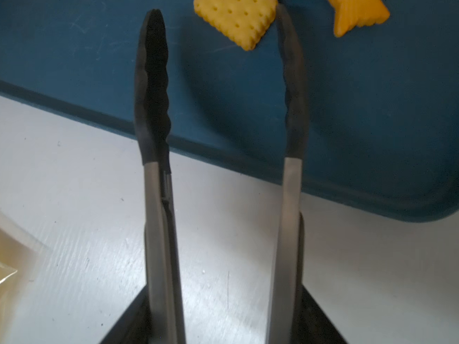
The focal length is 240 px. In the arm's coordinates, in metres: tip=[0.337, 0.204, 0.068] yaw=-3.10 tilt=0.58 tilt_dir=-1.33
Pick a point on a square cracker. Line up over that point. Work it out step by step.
Square cracker: at (236, 7)
Going straight down, the gripper lands at: (231, 257)
Error right in the picture: about 0.004 m
Error up in the picture: about 0.145 m
Picture right, in the arm's axes = (cos(yaw), sin(yaw)) = (cos(-3.10), sin(-3.10)) = (-0.999, -0.042)
Picture up, in the arm's axes = (-sin(yaw), cos(yaw)) = (0.042, -0.999)
Move = error right * picture right + error up * picture up = 0.004 * (-0.999, -0.042) + 0.145 * (0.042, -0.999) = (0.002, -0.145) m
New position = tip + move = (0.337, 0.204) + (0.002, -0.145) = (0.339, 0.059) m
Length of the move = sqrt(0.002^2 + (-0.145)^2) = 0.145 m
Lined up before the move (within 0.02 m)? 0.145 >= 0.02, so no
